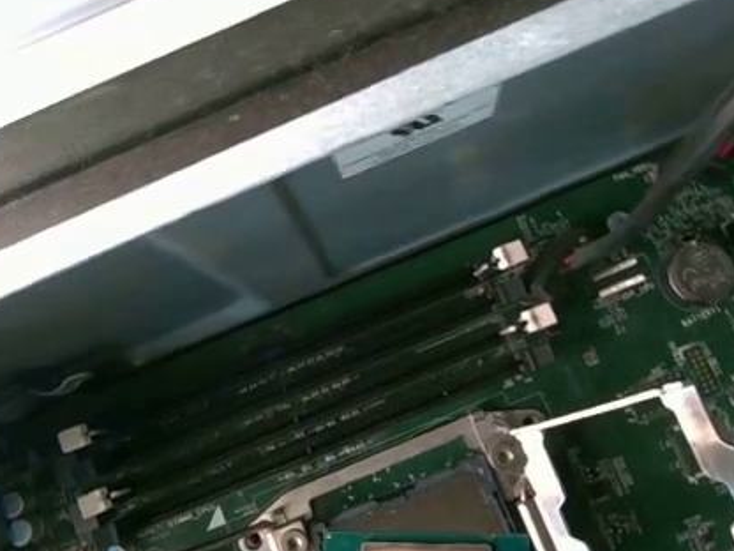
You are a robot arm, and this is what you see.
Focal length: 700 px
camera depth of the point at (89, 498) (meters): 0.200
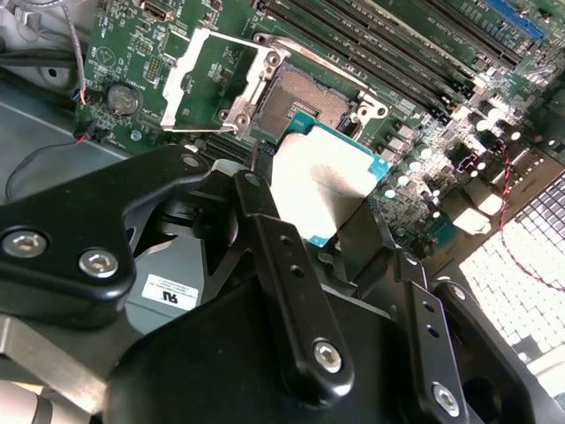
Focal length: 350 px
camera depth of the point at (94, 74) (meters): 0.234
